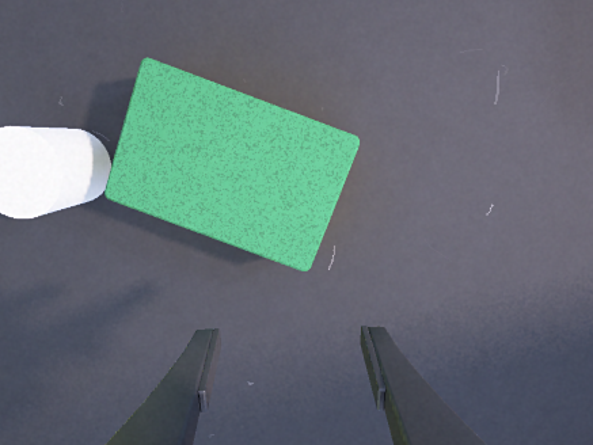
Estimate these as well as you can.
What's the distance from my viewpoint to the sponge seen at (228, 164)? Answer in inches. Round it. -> 7 in
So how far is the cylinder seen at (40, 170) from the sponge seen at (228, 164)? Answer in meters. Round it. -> 0.07 m
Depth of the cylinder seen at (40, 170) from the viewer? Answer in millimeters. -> 166 mm
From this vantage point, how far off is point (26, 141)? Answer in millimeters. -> 164 mm
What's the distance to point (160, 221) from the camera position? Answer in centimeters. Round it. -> 21 cm
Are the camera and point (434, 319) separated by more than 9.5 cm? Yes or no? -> yes
